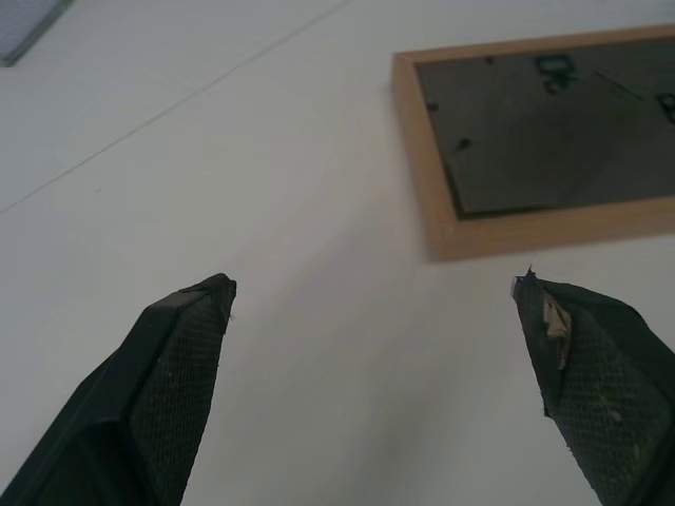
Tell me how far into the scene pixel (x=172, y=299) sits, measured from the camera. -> I'd say 3.2in.
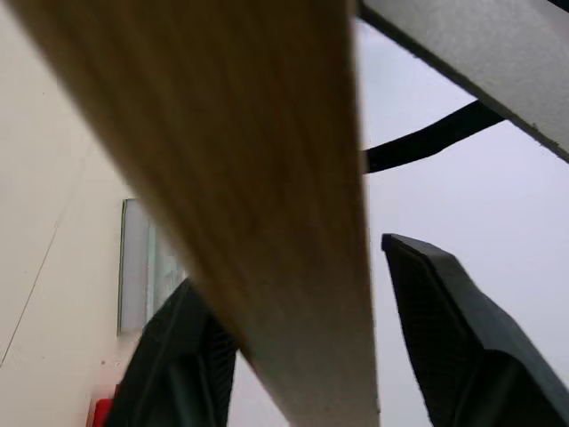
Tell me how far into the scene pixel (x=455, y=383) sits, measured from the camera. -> I'd say 2.5in.
